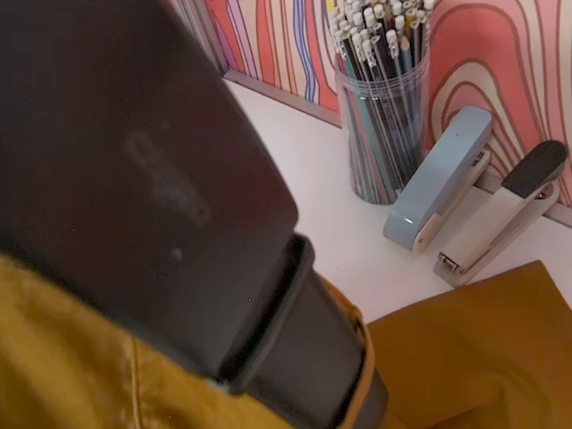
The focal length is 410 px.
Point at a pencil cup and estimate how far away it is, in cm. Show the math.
Position in the image: (383, 107)
Opposite edges: (346, 134), (425, 124)
Size in the image = √((425 − 346)² + (134 − 124)²) = 80 px
Real size ≈ 7.7 cm
Depth = focal length × real size ÷ size in the image = 410 × 7.7 ÷ 80 = 39.5 cm
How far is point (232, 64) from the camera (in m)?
0.690
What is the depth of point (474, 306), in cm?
38.8
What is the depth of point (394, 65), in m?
0.344
